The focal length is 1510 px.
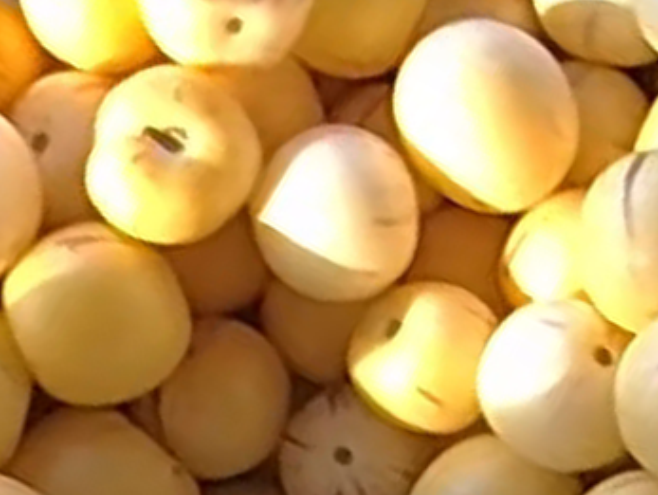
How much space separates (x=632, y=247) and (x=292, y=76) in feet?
0.484

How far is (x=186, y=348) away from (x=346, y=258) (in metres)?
0.063

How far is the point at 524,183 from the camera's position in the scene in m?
0.500

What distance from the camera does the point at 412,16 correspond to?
526mm

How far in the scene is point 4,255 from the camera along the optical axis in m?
0.490

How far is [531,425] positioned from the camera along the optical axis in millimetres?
456

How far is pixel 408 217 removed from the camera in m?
0.490

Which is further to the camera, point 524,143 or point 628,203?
point 524,143

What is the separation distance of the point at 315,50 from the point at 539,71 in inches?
3.09

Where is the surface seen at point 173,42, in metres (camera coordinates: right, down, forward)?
(-0.049, -0.065, 0.491)

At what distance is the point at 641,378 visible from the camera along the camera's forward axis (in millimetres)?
418

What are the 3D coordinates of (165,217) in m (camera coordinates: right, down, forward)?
(-0.050, -0.009, 0.479)

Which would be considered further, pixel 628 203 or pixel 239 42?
pixel 239 42

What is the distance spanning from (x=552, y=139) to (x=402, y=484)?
12.8 cm

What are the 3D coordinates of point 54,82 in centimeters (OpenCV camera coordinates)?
(-9.2, -5.5, 52.9)

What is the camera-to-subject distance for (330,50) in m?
0.522

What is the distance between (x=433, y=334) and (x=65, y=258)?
11.8 centimetres

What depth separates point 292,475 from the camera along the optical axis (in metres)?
0.527

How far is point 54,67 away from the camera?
53.4 cm

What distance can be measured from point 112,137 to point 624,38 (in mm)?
176
